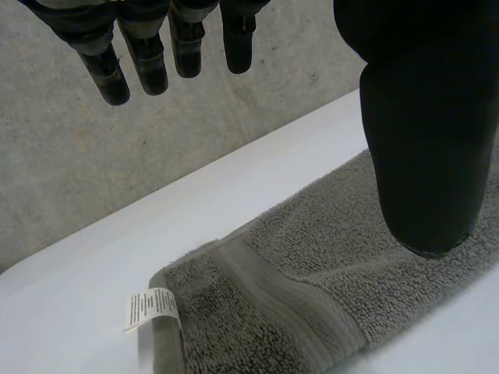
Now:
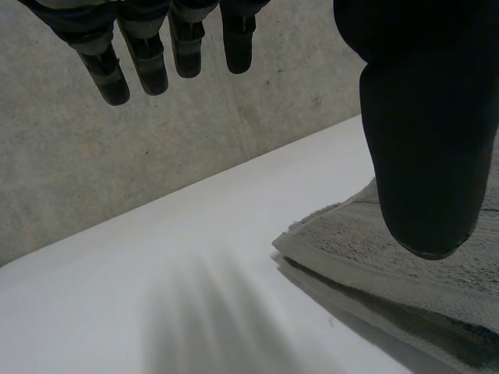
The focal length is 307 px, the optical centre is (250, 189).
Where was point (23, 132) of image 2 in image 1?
[14, 130]
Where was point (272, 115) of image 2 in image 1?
[269, 95]
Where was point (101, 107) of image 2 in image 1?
[93, 99]
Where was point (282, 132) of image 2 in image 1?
[280, 112]
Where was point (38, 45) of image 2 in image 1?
[20, 37]
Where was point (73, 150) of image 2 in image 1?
[68, 146]
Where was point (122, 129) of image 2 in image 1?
[116, 120]
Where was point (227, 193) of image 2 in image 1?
[230, 178]
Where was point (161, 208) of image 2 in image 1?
[163, 198]
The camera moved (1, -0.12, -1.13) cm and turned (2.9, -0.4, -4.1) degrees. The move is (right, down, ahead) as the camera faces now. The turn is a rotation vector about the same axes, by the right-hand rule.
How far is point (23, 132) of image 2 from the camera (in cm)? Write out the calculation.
Match in image 1: (14, 130)
Lens distortion: small
Without the rotation = (14, 130) rotated by (-2.9, 0.4, 4.1) degrees = (24, 130)
Disparity in y = 130 - 132 = -2 px, too small to triangulate
Depth by eye ≈ 56.3 cm
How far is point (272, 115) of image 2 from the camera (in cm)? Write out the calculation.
Match in image 1: (269, 95)
Lens distortion: small
Without the rotation = (269, 95) rotated by (-2.9, 0.4, 4.1) degrees = (277, 113)
Disparity in x = 277 - 272 = 5 px, too small to triangulate
Depth by eye ≈ 71.7 cm
